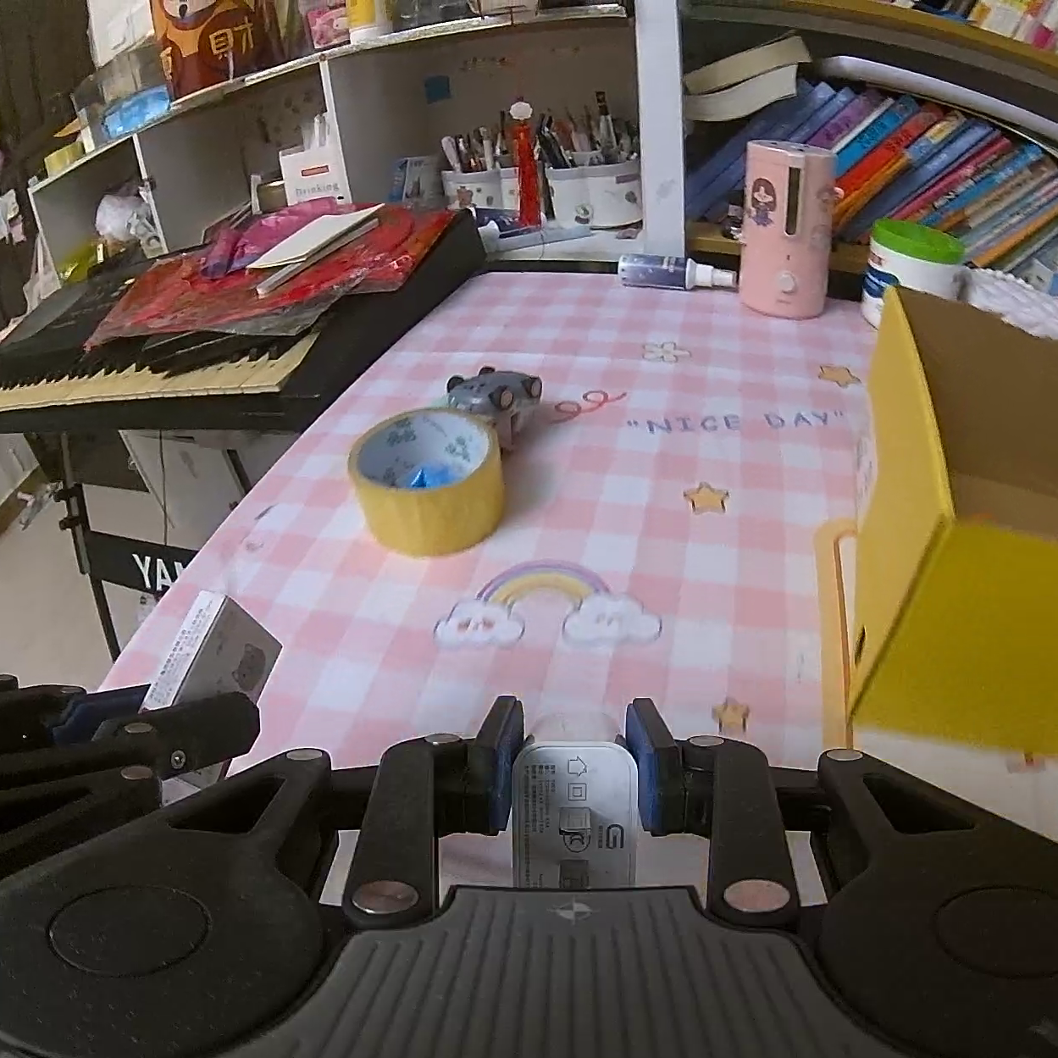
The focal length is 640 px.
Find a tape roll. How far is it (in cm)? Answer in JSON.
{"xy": [434, 502], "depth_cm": 31.4}
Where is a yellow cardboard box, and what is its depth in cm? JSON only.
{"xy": [1008, 449], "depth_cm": 33.4}
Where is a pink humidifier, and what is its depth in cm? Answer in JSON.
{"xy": [787, 200], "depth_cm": 45.3}
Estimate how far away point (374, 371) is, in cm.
50.3
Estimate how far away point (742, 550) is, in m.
0.324
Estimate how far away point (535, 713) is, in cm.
26.4
